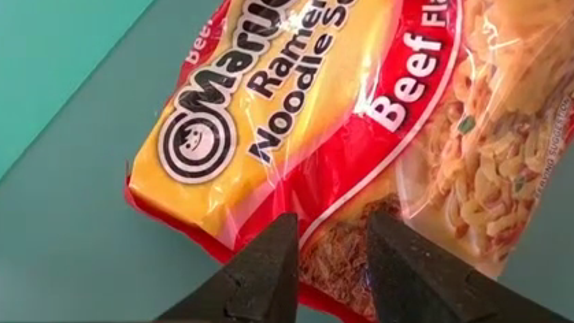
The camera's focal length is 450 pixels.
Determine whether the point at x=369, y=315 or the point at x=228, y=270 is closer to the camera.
The point at x=228, y=270.
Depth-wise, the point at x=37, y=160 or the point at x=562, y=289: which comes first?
The point at x=562, y=289.
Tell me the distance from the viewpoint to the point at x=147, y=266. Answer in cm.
~13.3 cm.
